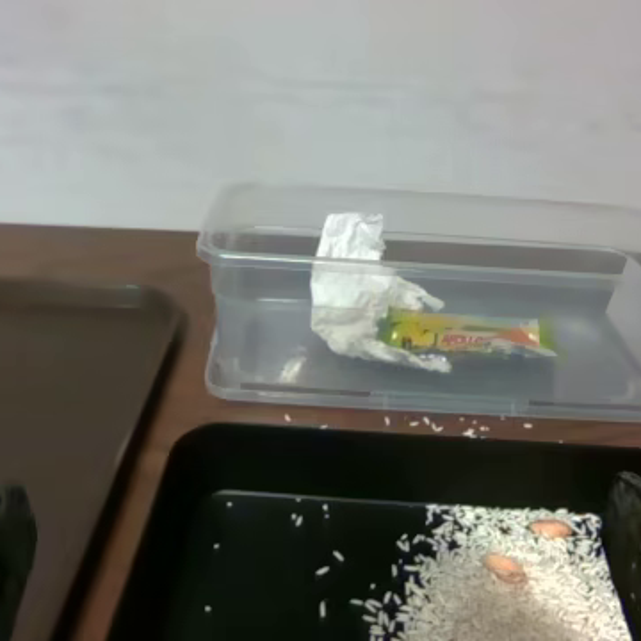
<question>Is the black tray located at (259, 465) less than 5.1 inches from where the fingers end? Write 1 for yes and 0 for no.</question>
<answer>0</answer>
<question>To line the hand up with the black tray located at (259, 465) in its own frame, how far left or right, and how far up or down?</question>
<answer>left: 1.0 inches, then down: 5.0 inches</answer>
